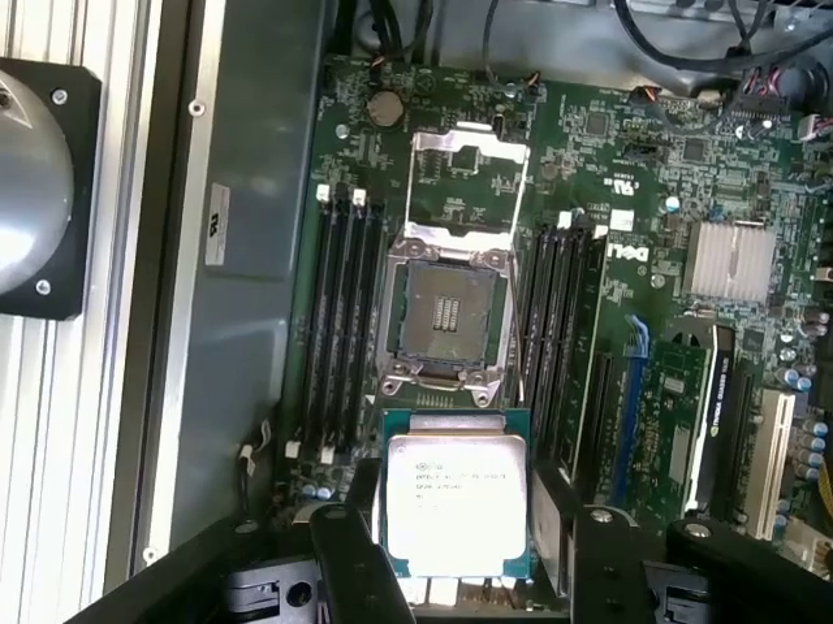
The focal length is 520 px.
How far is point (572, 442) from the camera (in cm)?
28.8
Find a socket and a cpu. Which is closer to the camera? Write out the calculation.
Socket: pixel (449, 319), depth ≈ 30.1 cm
Cpu: pixel (454, 499), depth ≈ 15.3 cm
Depths: 15.3 < 30.1
Closer: cpu
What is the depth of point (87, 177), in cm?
32.2
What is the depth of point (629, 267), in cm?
30.1
